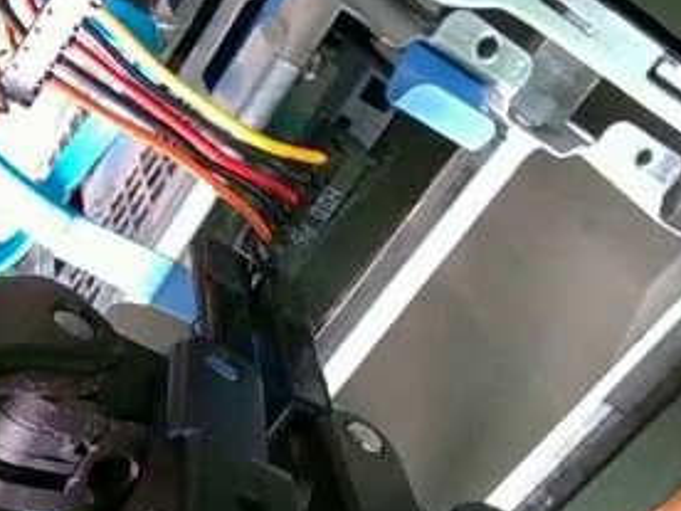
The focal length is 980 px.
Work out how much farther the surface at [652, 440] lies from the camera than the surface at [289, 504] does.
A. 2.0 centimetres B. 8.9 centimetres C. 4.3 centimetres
B.
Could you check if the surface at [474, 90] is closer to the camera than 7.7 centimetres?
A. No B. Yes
A.
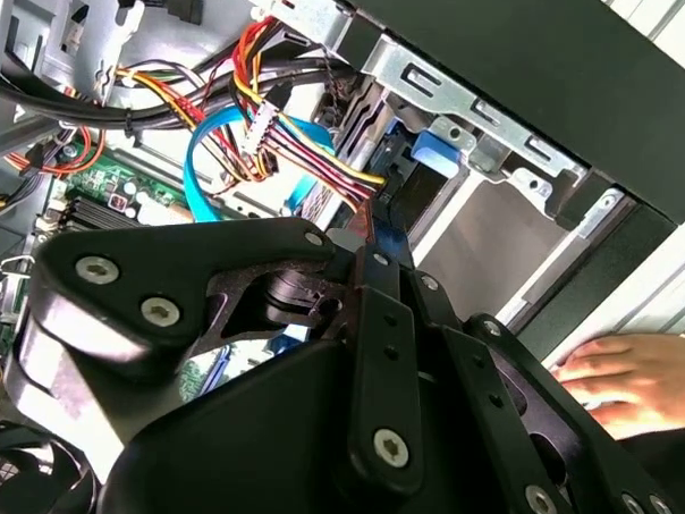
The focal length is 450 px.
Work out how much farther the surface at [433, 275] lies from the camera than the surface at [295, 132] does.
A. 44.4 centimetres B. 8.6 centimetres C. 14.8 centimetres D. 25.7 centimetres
C.
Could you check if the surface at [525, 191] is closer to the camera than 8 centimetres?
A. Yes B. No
B.
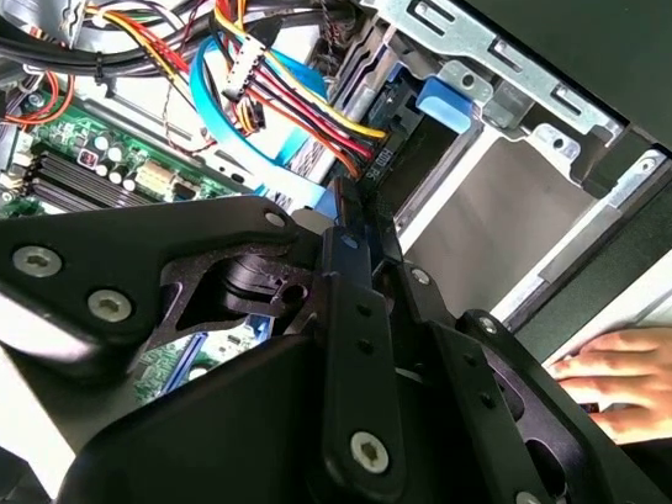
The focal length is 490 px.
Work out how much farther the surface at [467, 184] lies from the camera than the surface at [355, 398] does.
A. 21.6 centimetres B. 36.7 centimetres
A.
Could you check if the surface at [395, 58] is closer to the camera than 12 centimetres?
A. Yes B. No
B.
